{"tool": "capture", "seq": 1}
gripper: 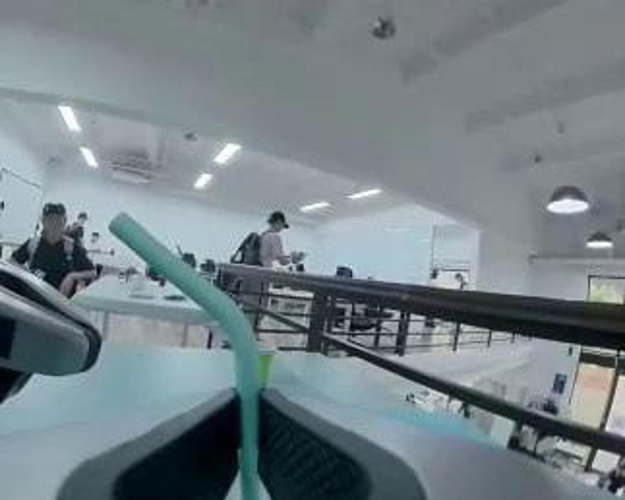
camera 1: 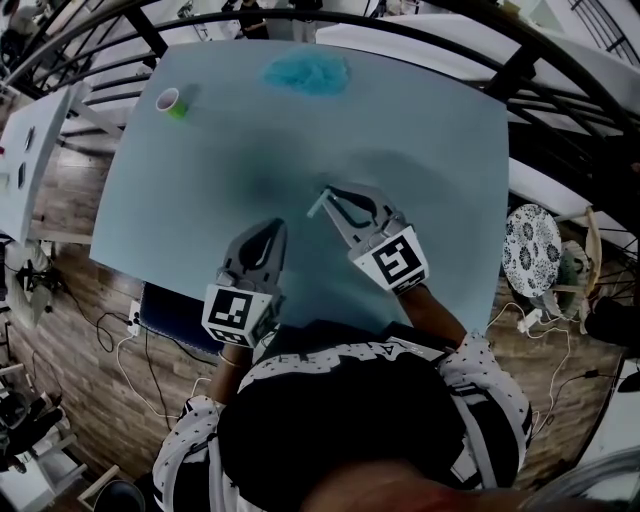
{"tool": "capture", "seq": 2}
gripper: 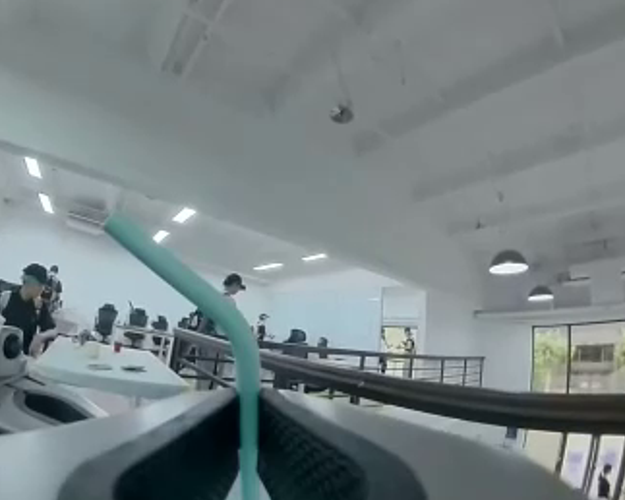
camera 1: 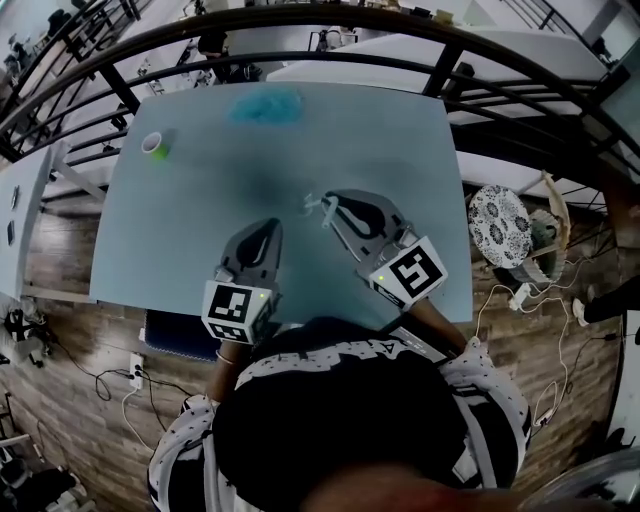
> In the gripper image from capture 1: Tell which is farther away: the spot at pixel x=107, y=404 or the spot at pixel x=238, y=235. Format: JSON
{"result": "spot at pixel x=238, y=235"}
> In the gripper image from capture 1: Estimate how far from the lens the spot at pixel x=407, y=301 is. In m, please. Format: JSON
{"result_m": 0.80}
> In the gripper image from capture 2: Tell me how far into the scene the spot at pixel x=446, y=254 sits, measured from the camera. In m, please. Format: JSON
{"result_m": 5.72}
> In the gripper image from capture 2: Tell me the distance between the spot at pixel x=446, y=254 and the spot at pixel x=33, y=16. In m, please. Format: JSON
{"result_m": 7.04}
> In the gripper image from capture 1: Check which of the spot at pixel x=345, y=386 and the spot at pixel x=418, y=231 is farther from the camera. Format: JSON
{"result": "spot at pixel x=418, y=231"}
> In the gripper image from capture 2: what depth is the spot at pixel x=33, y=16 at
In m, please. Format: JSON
{"result_m": 1.54}
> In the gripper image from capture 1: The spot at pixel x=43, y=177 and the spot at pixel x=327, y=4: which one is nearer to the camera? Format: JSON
{"result": "spot at pixel x=327, y=4"}
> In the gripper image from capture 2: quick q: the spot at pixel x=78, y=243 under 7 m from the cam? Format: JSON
{"result": true}
